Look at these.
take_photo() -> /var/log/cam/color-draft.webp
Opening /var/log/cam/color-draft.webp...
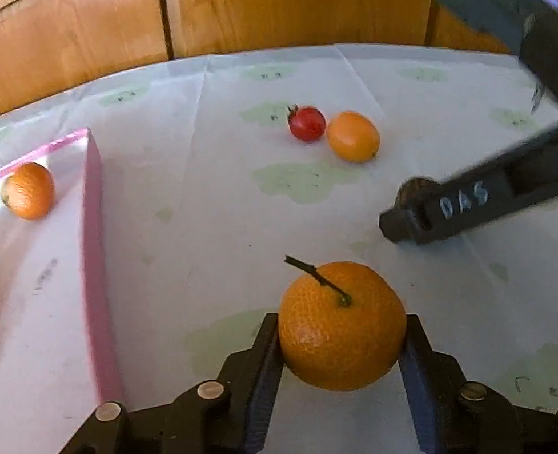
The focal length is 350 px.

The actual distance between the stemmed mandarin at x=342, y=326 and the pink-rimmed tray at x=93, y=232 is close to 15.9 centimeters.
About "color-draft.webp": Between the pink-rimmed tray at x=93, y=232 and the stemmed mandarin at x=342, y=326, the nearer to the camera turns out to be the stemmed mandarin.
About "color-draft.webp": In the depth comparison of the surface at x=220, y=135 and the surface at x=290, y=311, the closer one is the surface at x=290, y=311.
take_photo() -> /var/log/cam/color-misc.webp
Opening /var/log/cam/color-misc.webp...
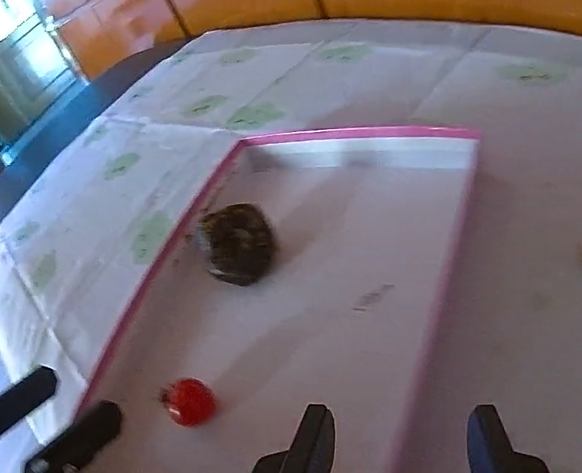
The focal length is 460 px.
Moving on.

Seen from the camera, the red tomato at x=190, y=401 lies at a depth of 21.6 centimeters.
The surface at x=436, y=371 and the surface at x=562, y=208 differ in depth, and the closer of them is the surface at x=436, y=371.
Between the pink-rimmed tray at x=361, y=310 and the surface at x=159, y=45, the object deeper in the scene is the surface at x=159, y=45.
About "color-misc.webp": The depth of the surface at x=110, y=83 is 84.2 centimeters.
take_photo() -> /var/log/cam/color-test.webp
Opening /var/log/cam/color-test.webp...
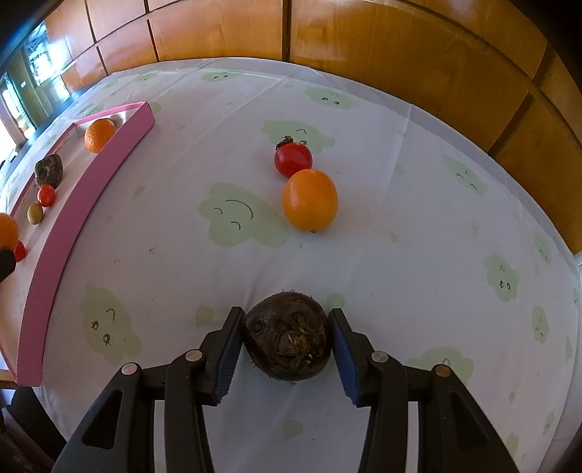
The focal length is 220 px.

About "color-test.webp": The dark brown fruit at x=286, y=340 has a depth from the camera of 9.4 centimeters.
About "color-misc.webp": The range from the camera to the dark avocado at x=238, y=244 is 26.7 centimeters.
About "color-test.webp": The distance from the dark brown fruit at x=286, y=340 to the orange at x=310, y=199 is 7.6 centimeters.
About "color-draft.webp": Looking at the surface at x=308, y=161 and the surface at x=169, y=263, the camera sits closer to the surface at x=169, y=263.
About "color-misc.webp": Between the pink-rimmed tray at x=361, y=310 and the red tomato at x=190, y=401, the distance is 10.1 centimeters.
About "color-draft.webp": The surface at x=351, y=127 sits 23.0 centimeters from the camera.
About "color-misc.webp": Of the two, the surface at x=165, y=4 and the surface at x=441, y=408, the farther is the surface at x=165, y=4.
